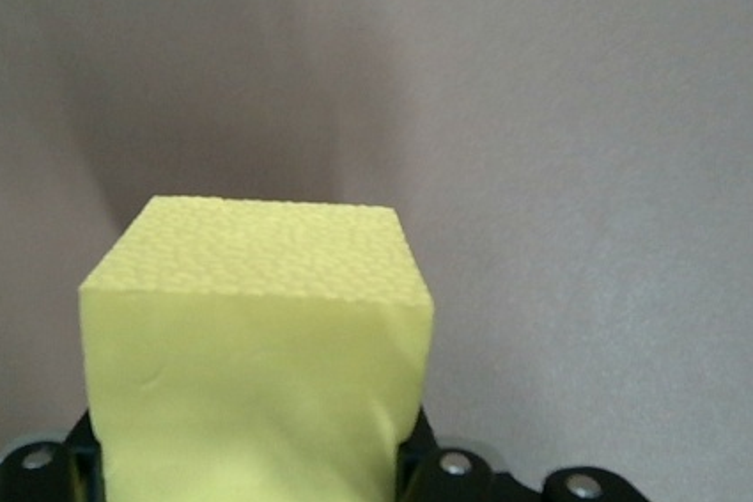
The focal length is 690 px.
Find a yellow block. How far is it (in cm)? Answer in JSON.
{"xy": [256, 332], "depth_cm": 11.2}
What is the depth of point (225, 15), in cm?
20.3
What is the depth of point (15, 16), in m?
0.211
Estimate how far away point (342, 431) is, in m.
0.116
